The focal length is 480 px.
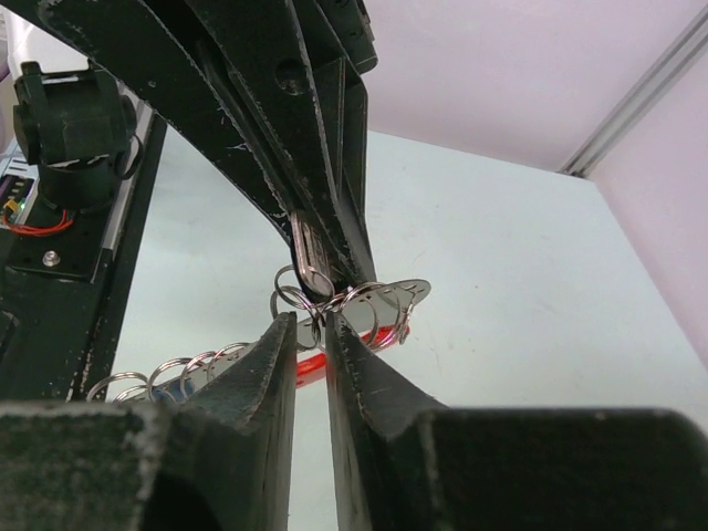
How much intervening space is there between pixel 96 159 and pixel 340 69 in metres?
0.348

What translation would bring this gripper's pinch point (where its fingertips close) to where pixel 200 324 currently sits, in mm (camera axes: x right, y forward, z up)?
(-127, 277, -37)

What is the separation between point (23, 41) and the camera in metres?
0.325

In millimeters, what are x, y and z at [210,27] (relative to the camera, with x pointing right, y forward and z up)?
(-32, 104, 53)

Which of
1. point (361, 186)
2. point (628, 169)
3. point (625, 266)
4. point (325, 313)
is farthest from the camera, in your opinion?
point (628, 169)

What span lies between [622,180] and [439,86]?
0.334 m

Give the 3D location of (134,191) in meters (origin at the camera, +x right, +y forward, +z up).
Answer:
(-0.238, 0.496, 0.080)

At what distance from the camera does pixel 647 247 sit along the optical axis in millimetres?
744

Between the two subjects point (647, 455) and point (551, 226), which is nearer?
point (647, 455)

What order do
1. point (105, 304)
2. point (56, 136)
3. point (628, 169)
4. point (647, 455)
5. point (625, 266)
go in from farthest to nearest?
point (628, 169), point (625, 266), point (105, 304), point (56, 136), point (647, 455)

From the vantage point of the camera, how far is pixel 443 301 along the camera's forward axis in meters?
0.552

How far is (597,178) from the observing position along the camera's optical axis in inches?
33.44

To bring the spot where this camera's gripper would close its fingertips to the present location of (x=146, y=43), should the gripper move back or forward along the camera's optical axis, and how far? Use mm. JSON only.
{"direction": "back", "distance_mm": 44}

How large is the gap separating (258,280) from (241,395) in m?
0.407

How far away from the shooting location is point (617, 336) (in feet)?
2.020

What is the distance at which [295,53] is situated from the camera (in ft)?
0.370

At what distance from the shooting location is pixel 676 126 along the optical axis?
2.389 feet

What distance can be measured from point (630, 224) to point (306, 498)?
66.6 cm

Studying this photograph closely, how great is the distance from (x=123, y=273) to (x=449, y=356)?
1.105ft

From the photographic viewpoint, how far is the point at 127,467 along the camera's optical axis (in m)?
0.030

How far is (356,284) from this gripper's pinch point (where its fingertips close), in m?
0.019

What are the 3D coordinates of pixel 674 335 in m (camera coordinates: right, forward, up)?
(0.417, 0.655, -0.092)

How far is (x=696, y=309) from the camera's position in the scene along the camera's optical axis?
666mm

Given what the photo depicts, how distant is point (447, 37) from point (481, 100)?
128 millimetres

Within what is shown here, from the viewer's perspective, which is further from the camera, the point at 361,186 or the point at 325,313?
the point at 361,186

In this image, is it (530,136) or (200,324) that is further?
(530,136)

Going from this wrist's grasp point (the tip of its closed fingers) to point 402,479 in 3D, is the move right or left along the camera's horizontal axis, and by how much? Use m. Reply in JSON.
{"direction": "right", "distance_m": 0.018}
